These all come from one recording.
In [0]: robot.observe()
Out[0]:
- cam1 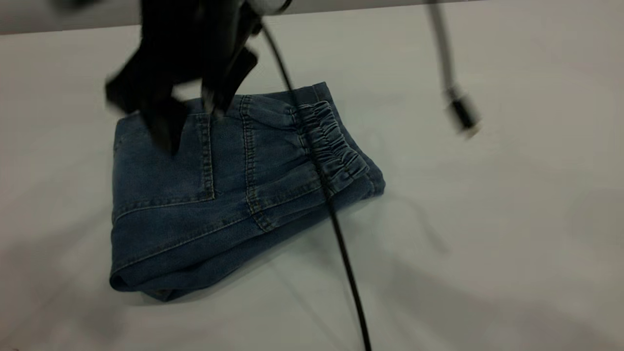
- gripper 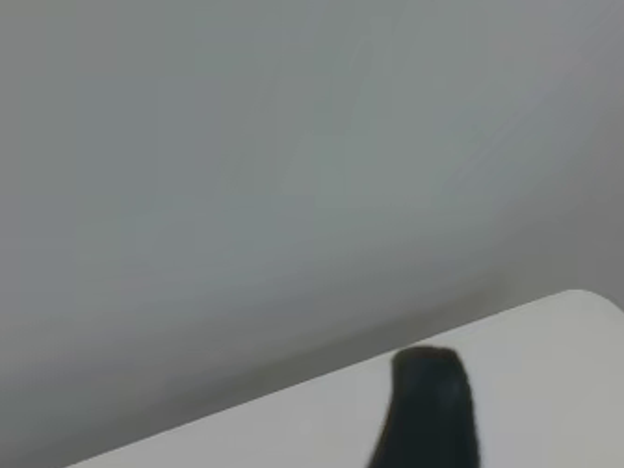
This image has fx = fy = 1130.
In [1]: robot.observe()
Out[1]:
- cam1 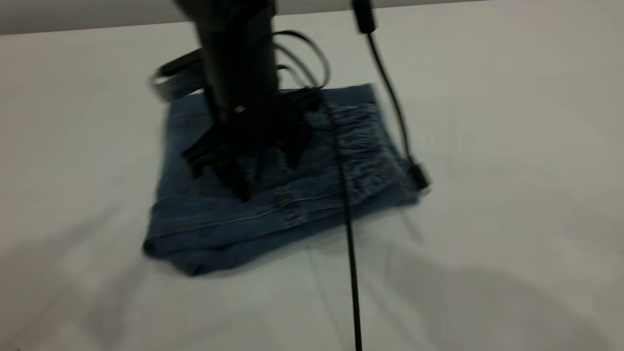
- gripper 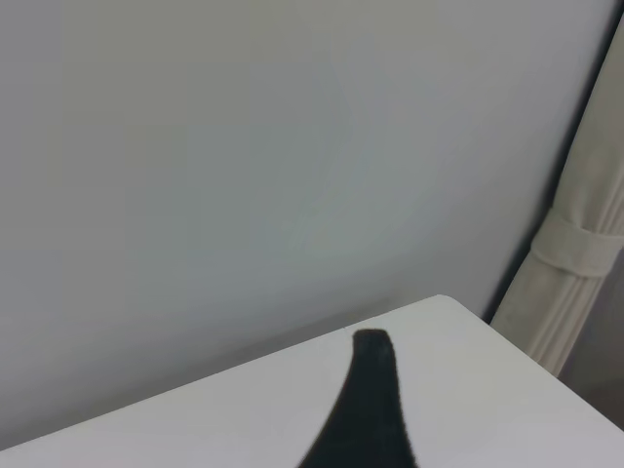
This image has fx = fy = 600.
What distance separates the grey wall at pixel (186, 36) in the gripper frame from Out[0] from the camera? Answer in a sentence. It's 69.3 centimetres away.
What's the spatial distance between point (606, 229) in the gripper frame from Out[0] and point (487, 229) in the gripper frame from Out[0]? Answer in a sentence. The distance is about 20.2 centimetres.
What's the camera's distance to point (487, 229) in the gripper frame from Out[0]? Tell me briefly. Maybe 103.5 centimetres.
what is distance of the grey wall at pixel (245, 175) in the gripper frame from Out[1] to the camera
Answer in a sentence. That's 71.4 centimetres.
